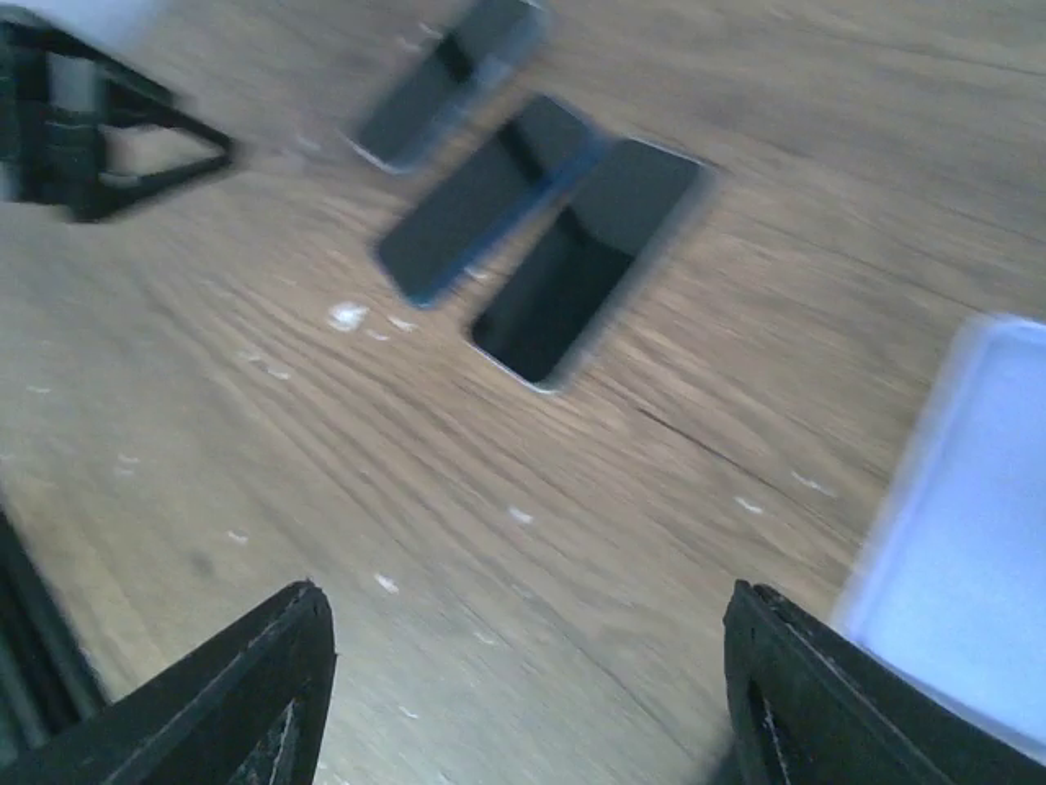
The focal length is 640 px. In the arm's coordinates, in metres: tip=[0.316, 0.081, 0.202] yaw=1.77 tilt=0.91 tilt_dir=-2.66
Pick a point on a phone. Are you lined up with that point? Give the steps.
Phone: pixel (608, 236)
Spot straight below the gripper: (690, 659)
Offset right in the image ≈ -0.019 m
Offset up in the image ≈ 0.206 m
Image right, in the arm's axes = (cos(yaw), sin(yaw)) = (cos(1.77), sin(1.77)) = (-0.198, 0.980)
Image up, in the arm's axes = (-sin(yaw), cos(yaw)) = (-0.980, -0.198)
Move = offset right × image right + offset up × image up = -0.019 × (-0.198, 0.980) + 0.206 × (-0.980, -0.198) = (-0.198, -0.059) m
Goal = tip + move = (0.316, 0.081) + (-0.198, -0.059) = (0.118, 0.022) m
Length of the move = √((-0.198)² + (-0.059)²) = 0.207 m
Lined up (within 0.02 m)? 0.207 ≥ 0.02, so no
